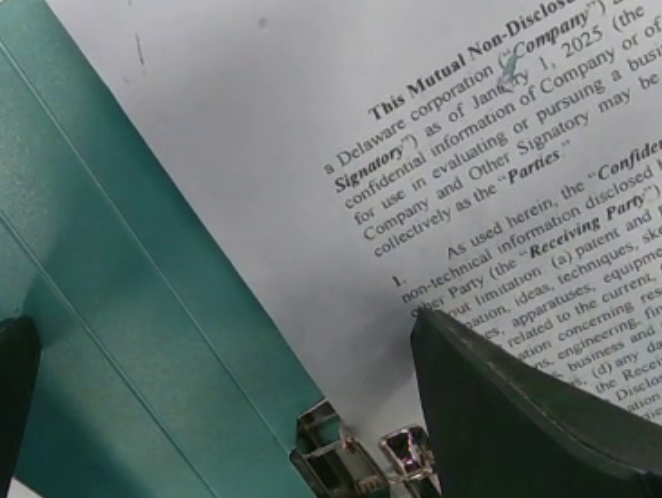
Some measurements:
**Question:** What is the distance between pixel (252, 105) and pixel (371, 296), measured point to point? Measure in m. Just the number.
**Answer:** 0.048

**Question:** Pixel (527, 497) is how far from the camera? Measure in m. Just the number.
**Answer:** 0.096

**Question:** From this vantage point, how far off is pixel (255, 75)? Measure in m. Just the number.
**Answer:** 0.134

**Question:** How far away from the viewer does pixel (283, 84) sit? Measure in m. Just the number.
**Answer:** 0.135

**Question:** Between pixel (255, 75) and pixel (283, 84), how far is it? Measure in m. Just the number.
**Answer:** 0.005

